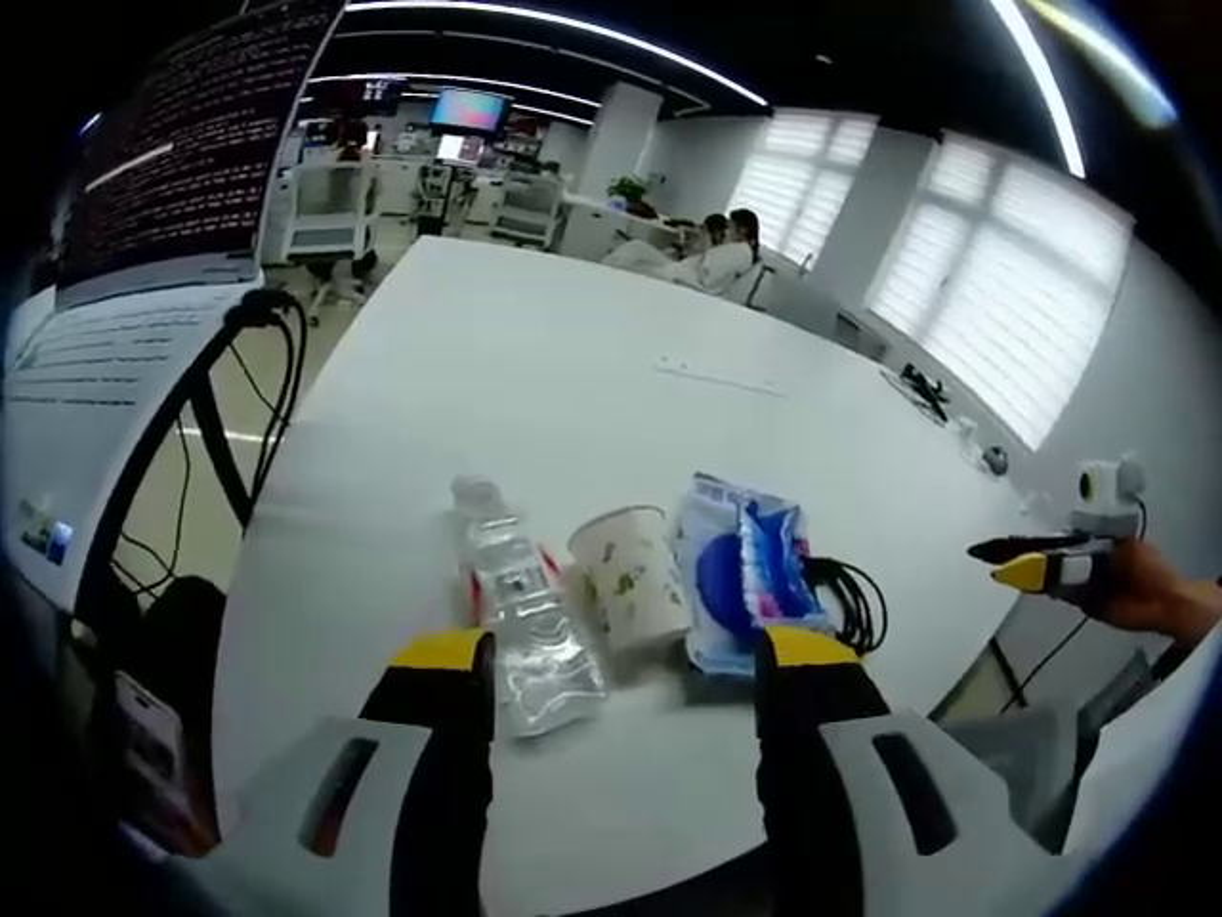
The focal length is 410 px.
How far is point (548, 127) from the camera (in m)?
5.003
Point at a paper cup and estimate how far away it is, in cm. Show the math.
Pixel: (621, 549)
Endpoints: (593, 590), (675, 563)
Size in pixels = sqrt((675 - 593)^2 + (590 - 563)^2) = 86 px
Real size: about 5.2 cm
Depth = focal length * real size / size in pixels = 410 * 5.2 / 86 = 24.8 cm
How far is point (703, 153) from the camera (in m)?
4.524
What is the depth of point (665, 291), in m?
1.018
